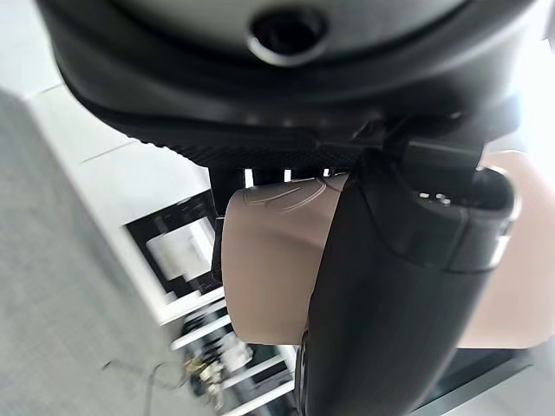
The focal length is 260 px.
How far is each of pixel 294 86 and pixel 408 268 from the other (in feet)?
0.153

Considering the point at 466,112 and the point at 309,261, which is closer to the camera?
the point at 466,112

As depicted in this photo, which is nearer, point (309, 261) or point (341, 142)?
point (341, 142)

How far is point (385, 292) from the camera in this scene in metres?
0.065

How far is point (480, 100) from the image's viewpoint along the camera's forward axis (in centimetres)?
5.1

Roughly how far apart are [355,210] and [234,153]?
0.043 m

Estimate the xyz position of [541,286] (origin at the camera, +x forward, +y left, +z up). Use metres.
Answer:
(0.088, -0.085, -0.023)

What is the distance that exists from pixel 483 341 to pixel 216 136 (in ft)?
0.361

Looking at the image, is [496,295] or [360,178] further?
[496,295]

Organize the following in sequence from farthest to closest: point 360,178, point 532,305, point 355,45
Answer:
1. point 532,305
2. point 360,178
3. point 355,45

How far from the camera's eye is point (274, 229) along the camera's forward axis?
98mm

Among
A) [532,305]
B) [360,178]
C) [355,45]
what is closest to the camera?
[355,45]

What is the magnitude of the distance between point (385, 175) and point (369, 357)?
0.048 metres

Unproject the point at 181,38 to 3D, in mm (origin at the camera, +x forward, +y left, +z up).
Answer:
(46, 19, 32)

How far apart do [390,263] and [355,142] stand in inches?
1.19

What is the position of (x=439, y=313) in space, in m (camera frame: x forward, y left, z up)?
(0.062, -0.035, -0.022)

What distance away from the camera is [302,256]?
3.73 inches

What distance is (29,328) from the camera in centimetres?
90.7

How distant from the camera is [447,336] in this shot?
65 mm

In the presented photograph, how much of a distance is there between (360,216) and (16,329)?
1280 millimetres

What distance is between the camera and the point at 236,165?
4.02 inches

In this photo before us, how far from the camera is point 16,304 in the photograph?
899 millimetres

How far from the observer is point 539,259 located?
88 millimetres
